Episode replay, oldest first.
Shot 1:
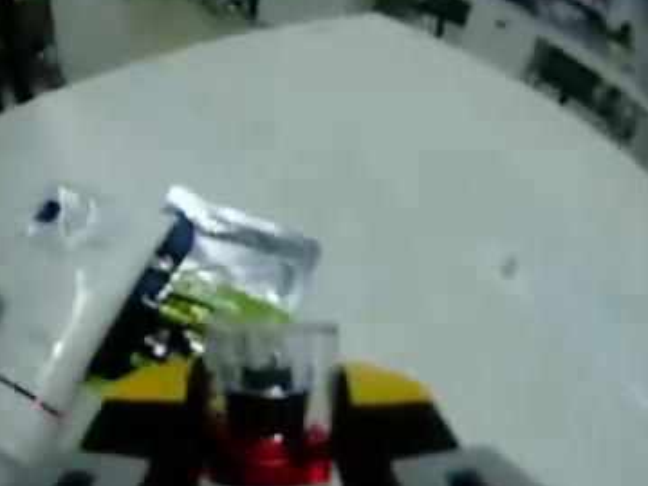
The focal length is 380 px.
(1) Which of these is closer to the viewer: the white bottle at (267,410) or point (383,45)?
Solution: the white bottle at (267,410)
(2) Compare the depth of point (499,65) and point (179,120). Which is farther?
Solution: point (499,65)
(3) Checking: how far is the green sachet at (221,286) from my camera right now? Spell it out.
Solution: two hundred thirty-three millimetres
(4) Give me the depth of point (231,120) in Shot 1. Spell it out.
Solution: three hundred sixty-one millimetres
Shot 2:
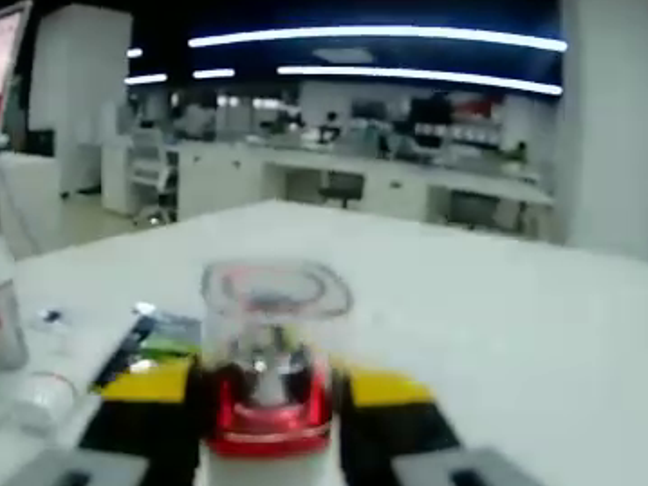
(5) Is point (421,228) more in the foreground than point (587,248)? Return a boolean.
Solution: true
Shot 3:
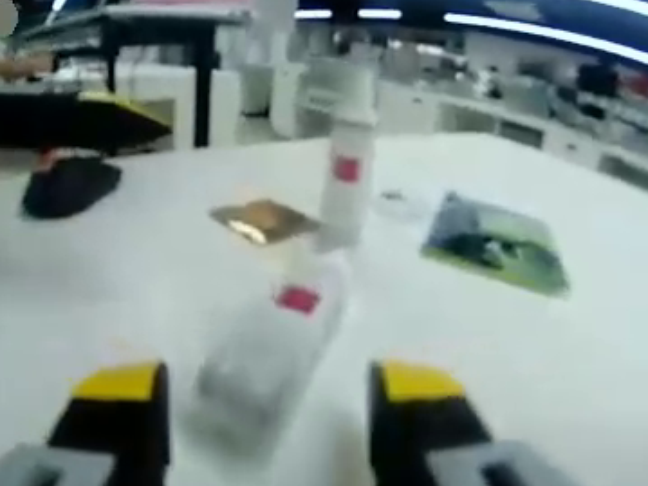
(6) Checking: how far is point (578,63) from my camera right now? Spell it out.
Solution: three thousand eight hundred nine millimetres
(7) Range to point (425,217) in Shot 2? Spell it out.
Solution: two thousand three hundred thirty-five millimetres
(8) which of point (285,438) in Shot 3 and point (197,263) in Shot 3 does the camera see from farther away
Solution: point (197,263) in Shot 3
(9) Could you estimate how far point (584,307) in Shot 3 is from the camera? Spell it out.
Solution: two hundred seventeen millimetres
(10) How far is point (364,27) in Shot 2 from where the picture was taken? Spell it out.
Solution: four thousand eighty-eight millimetres
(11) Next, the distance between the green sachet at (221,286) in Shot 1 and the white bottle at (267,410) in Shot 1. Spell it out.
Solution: one hundred fifty-one millimetres
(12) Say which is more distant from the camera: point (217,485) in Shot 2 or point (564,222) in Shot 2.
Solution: point (564,222) in Shot 2
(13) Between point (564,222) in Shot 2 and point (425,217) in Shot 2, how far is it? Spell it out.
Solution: one thousand seventy-five millimetres
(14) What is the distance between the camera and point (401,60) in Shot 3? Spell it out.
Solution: four thousand six hundred three millimetres
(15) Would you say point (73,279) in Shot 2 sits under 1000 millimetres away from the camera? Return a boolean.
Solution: true
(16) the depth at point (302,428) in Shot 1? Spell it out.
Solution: ninety-six millimetres
